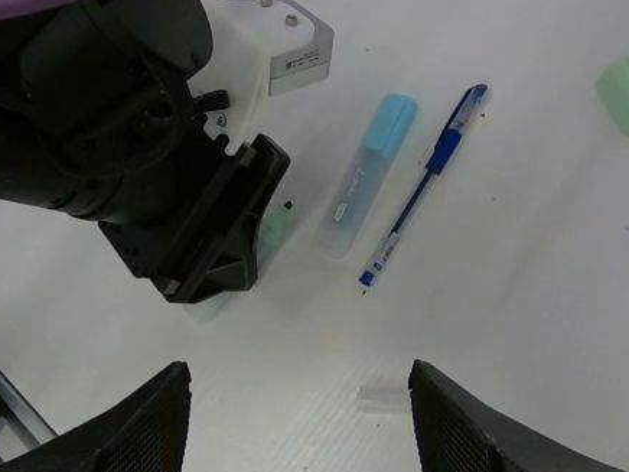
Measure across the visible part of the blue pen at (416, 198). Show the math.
Physical size ≈ 15.3 cm
Edge pixels: (364, 292), (480, 84)
Size in the image = √((480 − 364)² + (292 − 84)²) = 238 px
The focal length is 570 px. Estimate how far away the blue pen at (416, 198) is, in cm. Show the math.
Depth = focal length × physical size ÷ size in the image = 570 × 15.3 ÷ 238 = 36.6 cm
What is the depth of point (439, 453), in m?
0.119
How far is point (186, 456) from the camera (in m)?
0.366
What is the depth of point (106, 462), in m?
0.087
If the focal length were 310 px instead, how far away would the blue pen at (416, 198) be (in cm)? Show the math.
Depth = focal length × physical size ÷ size in the image = 310 × 15.3 ÷ 238 = 19.9 cm
